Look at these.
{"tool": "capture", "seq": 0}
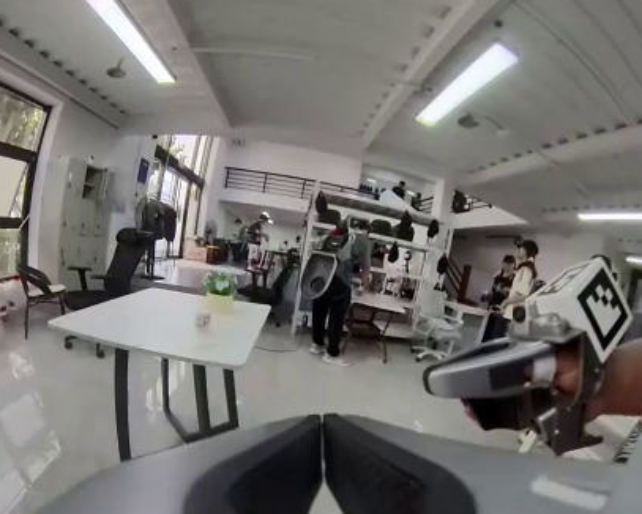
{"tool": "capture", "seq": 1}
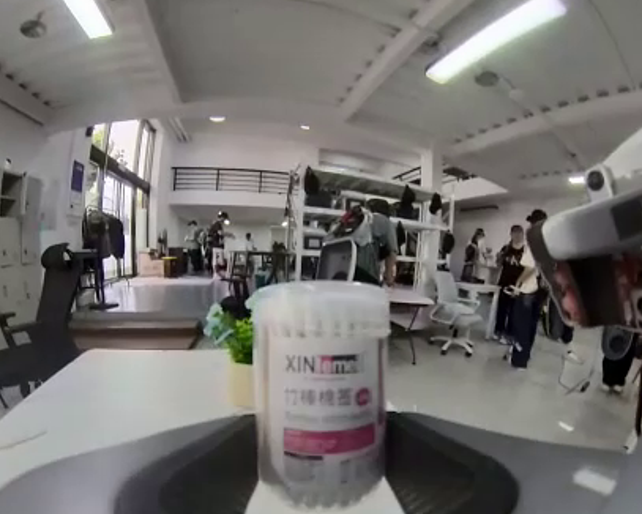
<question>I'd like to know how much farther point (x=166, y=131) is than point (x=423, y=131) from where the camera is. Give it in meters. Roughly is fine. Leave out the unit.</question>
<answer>2.8</answer>
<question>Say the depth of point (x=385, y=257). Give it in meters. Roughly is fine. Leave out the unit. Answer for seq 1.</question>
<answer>1.8</answer>
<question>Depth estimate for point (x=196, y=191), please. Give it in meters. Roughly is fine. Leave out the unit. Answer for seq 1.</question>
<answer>6.6</answer>
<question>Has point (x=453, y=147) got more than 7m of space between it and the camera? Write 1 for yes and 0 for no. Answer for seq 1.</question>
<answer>0</answer>
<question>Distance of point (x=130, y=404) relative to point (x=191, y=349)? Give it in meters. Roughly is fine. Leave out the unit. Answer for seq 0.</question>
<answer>1.1</answer>
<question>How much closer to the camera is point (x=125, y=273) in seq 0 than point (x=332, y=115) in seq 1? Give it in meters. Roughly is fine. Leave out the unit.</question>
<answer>1.1</answer>
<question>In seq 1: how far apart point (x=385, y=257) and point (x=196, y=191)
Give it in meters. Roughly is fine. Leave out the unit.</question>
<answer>6.7</answer>
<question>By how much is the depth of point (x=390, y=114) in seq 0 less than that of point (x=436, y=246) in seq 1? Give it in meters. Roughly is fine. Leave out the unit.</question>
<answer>0.8</answer>
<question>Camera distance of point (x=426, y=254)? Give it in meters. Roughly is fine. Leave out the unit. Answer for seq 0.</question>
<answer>3.7</answer>
